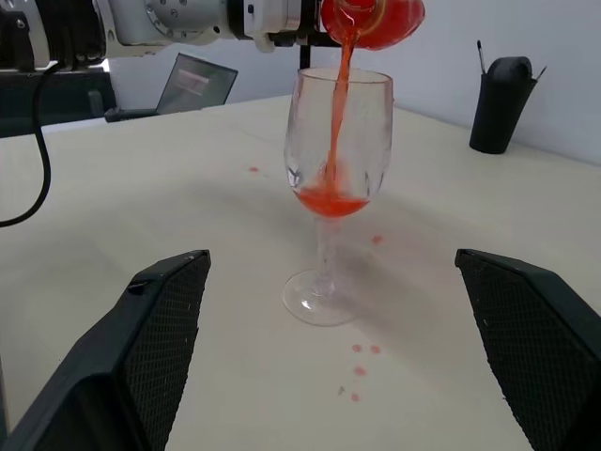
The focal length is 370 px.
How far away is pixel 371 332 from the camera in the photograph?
281mm

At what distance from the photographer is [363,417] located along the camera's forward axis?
22.4 centimetres

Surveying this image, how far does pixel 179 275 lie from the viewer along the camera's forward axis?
0.082 meters

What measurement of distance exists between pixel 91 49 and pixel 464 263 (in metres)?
0.309

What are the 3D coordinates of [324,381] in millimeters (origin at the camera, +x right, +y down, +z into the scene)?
(20, 103, 245)

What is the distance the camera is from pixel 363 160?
222 mm

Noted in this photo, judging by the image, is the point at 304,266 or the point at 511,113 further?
the point at 511,113

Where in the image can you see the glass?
[333,187]

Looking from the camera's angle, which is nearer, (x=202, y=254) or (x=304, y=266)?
(x=202, y=254)

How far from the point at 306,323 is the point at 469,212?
0.895 ft

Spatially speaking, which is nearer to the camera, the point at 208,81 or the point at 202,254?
the point at 202,254

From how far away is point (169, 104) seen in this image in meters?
1.070

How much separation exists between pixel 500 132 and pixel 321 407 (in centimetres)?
55.7

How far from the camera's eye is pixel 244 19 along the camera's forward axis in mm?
289

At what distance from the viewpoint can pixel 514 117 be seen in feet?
1.930

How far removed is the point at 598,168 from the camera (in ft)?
1.945

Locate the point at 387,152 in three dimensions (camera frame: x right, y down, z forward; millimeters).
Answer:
(59, -46, 236)

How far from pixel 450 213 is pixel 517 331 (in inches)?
15.44
